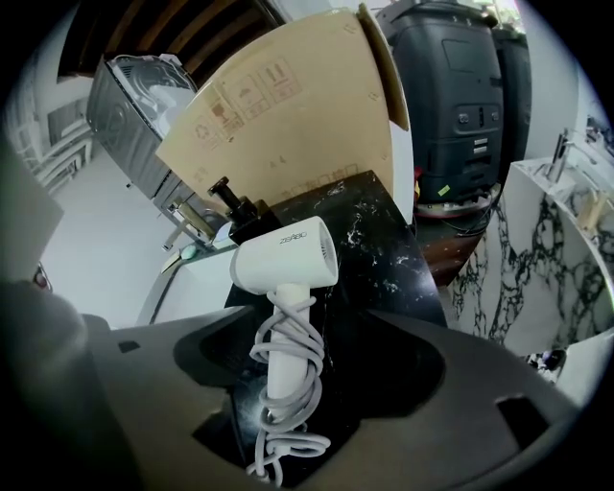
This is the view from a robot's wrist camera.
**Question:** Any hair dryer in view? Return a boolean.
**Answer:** true

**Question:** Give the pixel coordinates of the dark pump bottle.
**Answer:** (236, 203)

